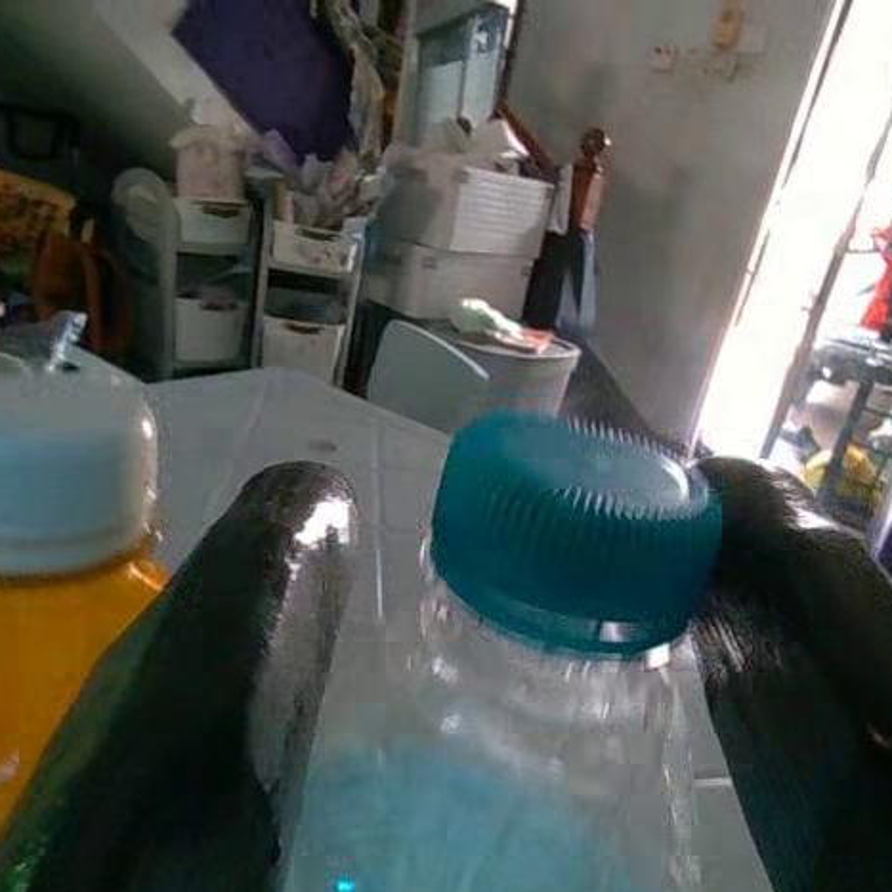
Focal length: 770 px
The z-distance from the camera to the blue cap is 0.077 metres.
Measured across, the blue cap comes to 0.030 metres.
